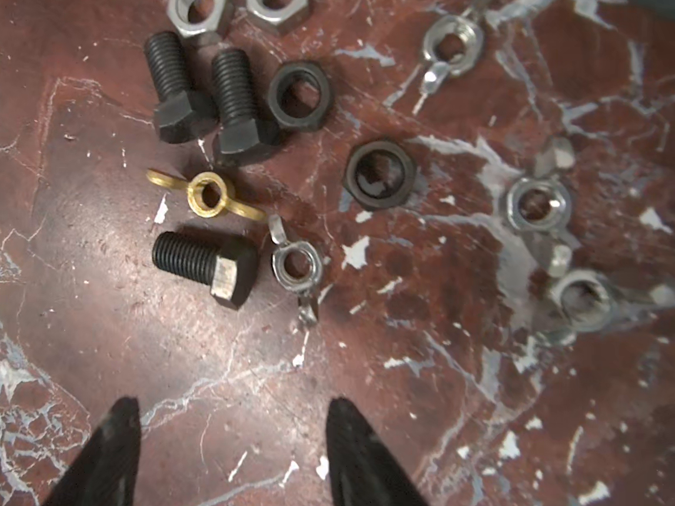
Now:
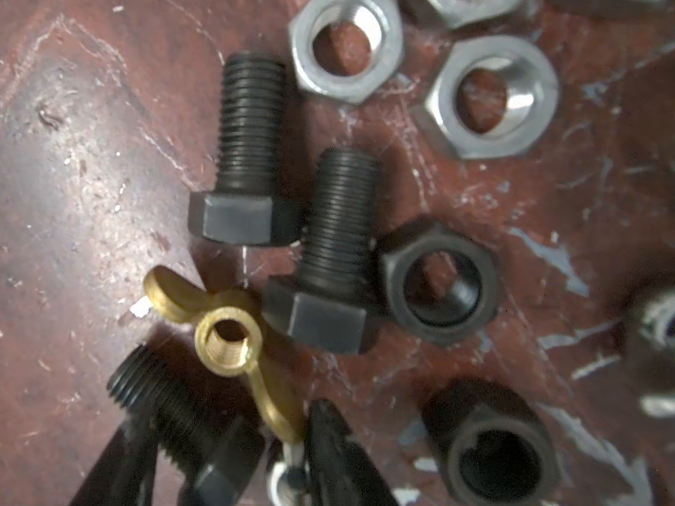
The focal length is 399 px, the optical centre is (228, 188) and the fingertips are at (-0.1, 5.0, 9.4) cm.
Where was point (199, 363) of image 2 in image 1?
[206, 230]
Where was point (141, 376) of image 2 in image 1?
[168, 241]
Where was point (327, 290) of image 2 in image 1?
[235, 122]
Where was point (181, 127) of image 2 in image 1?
[140, 100]
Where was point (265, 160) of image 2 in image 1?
[180, 79]
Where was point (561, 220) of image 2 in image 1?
[359, 31]
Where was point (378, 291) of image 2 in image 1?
[269, 116]
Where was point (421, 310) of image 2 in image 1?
[294, 112]
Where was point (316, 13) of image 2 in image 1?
out of view
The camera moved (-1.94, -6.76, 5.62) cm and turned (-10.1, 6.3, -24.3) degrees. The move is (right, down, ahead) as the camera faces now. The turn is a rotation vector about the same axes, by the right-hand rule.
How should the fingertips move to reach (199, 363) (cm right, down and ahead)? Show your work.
Match in image 1: (206, 230)
Lens distortion: small
Corrected for the turn = (206, 230) rotated by (10.1, -6.3, 24.3) degrees = (162, 139)
Disparity in y = 139 − 363 = -224 px
Pixels from centre = 139 − 188 = -49 px
Depth = (focal length × move down − pixels from centre × move ahead) / disparity = (399 × (-6.76) − (-49) × 5.62) / (-224) = (-2697.24 − (-275.38)) / (-224) = -2421.86 / (-224) = 10.8 cm
Right of the camera ≈ -0.8 cm
Down from the camera ≈ 4.4 cm
From the fingertips = (right, down, depth) − fingertips = (-0.8, 4.4, 10.8) − (-0.1, 5.0, 9.4) = (-0.7, -0.6, 1.4) cm
Between the fingers? no
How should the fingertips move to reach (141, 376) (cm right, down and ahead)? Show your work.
Match in image 1: (168, 241)
Lens distortion: small
Corrected for the turn = (168, 241) rotated by (10.1, -6.3, 24.3) degrees = (121, 133)
Disparity in y = 133 − 376 = -243 px
Pixels from centre = 133 − 188 = -55 px
Depth = (focal length × move down − pixels from centre × move ahead) / disparity = (399 × (-6.76) − (-55) × 5.62) / (-243) = (-2697.24 − (-309.1)) / (-243) = -2388.14 / (-243) = 9.8 cm
Right of the camera ≈ -2.1 cm
Down from the camera ≈ 4.3 cm
From the fingertips = (right, down, depth) − fingertips = (-2.1, 4.3, 9.8) − (-0.1, 5.0, 9.4) = (-2.0, -0.7, 0.4) cm
Between the fingers? maybe
